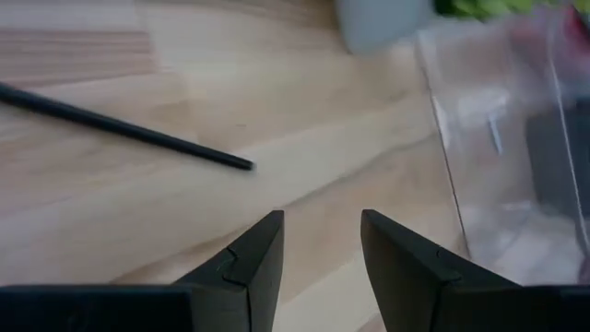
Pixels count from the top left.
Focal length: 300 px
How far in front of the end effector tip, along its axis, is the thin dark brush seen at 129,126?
27 millimeters or so.
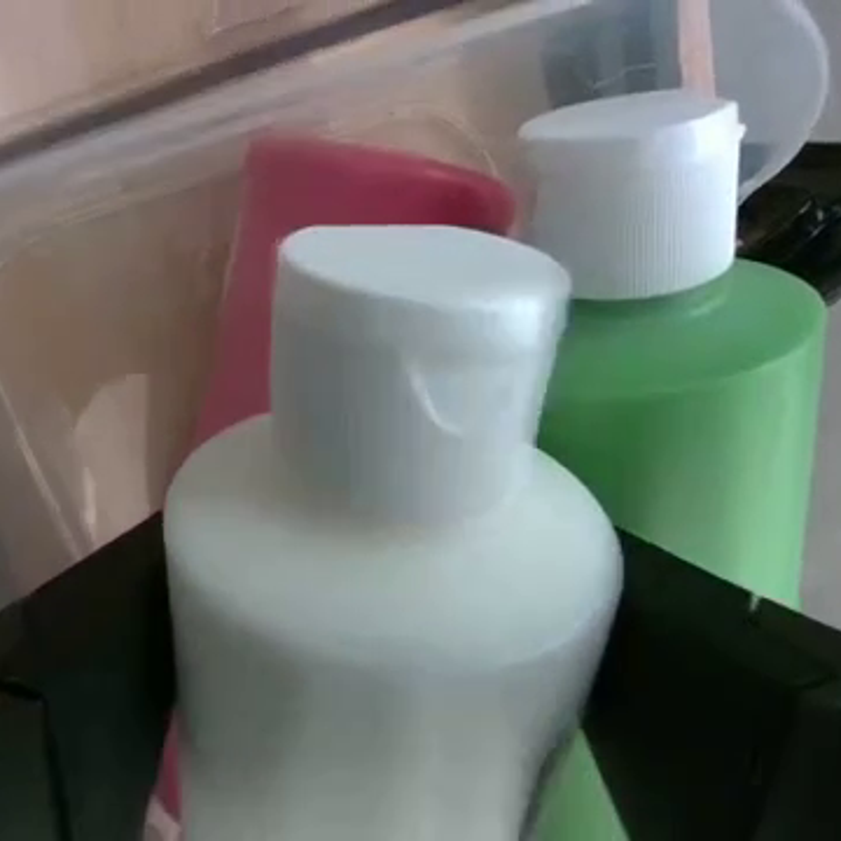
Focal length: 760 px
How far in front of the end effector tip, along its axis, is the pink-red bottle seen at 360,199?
25 millimeters or so.
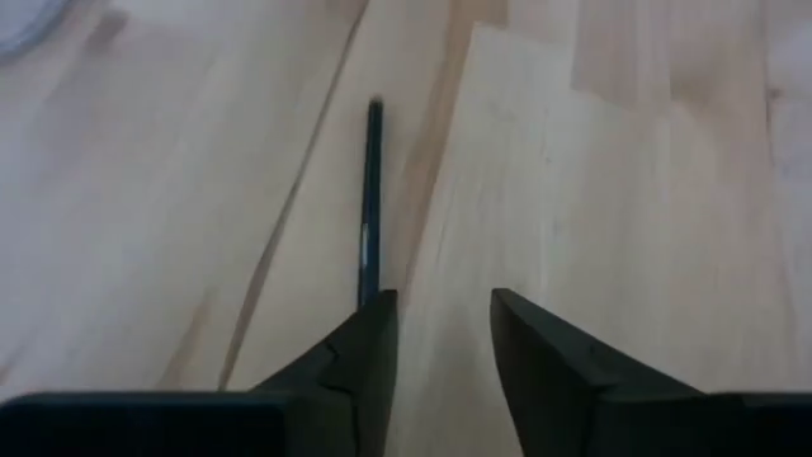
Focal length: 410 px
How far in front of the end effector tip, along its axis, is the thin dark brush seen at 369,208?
32 millimeters or so.
